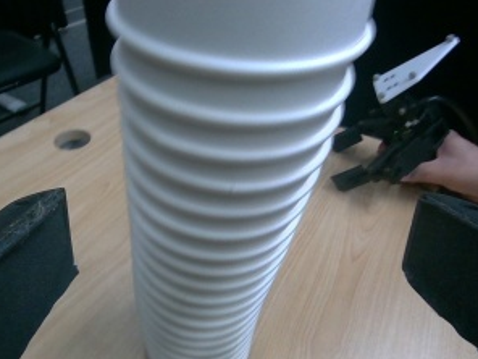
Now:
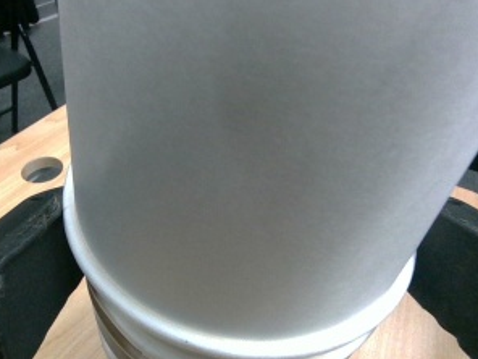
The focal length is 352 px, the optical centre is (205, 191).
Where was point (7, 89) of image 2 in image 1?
[37, 86]
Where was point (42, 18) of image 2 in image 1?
[70, 23]
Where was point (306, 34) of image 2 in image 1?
out of view
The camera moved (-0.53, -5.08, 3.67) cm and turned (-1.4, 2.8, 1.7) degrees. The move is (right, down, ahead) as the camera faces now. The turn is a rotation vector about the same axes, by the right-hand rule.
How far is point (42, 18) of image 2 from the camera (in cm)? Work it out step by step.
In image 1: (70, 23)
Lens distortion: small
Corrected for the turn = (70, 23) rotated by (1.4, -2.8, -1.7) degrees = (43, 13)
Parallax in y = 13 - 18 = -5 px, too small to triangulate
Depth by eye ≈ 241.8 cm
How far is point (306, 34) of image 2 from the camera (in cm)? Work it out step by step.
In image 1: out of view, so can't triangulate
Depth by eye ≈ 3.1 cm
